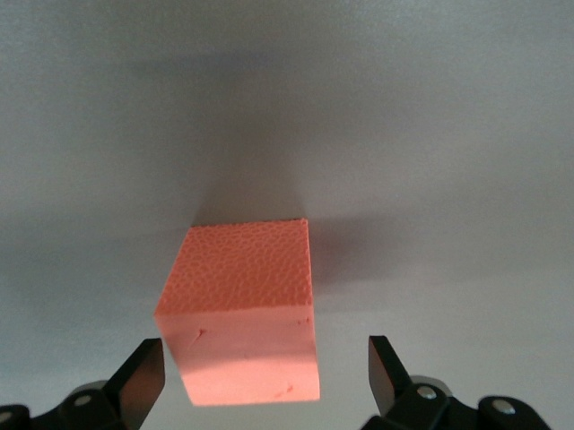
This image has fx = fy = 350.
In gripper coordinates, the vertical delta from the gripper's pointing axis to the orange block seen at (241, 296) is 33 millimetres up.
In the left-right direction, the orange block seen at (241, 296) is displaced from the claw by 8 millimetres left.
